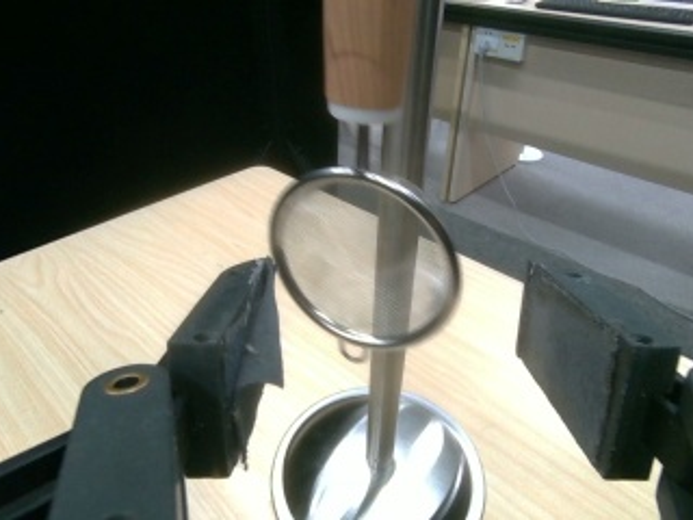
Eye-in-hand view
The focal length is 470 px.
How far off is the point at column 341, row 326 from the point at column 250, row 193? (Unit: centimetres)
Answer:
47.5
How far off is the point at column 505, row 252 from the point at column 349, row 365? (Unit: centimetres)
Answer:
141.5
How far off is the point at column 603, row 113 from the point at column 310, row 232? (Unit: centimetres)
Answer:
151.4
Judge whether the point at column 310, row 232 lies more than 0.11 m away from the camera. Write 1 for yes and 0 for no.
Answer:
1
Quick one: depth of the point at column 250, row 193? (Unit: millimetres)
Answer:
640
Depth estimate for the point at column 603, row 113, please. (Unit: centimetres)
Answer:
139.9
